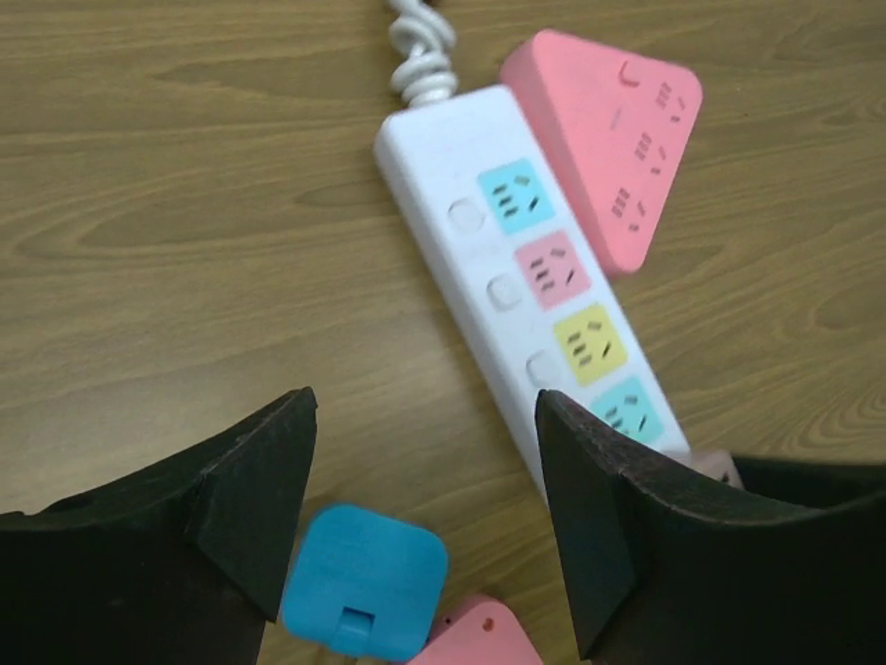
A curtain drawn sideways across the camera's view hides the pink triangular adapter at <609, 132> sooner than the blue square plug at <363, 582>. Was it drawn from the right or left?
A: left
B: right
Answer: B
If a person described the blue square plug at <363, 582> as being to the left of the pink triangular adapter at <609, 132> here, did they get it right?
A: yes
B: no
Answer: A
